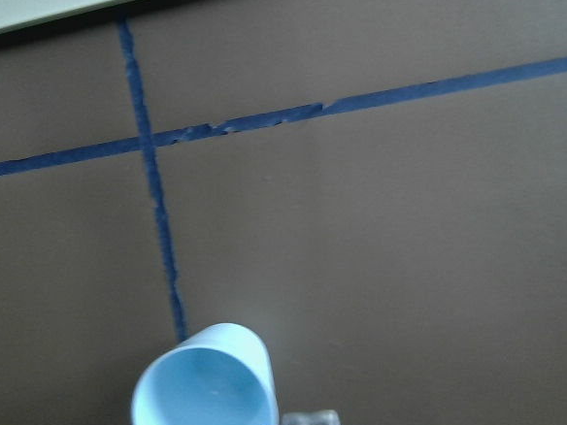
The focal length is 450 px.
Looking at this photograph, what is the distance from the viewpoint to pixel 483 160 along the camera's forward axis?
309 mm

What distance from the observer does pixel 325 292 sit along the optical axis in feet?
1.04

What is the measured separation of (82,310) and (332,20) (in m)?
0.27

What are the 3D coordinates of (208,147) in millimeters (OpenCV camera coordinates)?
(-53, -46, 316)

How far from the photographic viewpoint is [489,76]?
307mm

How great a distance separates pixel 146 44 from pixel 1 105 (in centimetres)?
11.5

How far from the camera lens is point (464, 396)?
1.031 ft

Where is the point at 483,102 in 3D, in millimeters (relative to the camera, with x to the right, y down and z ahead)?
(136, -75, 308)

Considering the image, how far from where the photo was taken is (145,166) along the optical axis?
31.9cm

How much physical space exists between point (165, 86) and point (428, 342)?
257mm

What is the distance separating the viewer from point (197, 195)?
31.8 centimetres

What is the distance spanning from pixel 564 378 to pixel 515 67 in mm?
216

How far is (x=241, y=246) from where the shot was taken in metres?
0.32

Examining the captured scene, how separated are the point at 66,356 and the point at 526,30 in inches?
15.61

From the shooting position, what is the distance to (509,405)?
0.31 metres

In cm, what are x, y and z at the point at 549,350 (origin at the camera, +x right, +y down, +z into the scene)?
(18.3, 9.5, 31.1)

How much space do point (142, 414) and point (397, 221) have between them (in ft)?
0.66

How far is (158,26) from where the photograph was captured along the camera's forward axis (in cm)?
31.5
